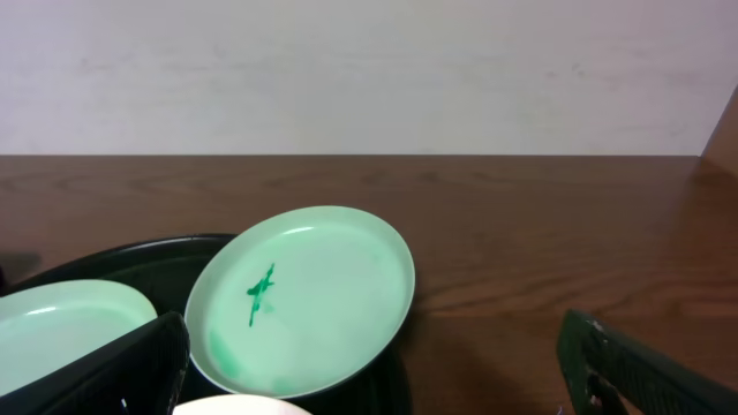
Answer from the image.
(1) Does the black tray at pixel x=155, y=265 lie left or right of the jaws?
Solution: left
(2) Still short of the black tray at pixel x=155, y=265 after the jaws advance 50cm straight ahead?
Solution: No.
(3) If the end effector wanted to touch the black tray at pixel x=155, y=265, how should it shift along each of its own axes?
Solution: 20.8cm to the left, 13.3cm down and 23.4cm forward.
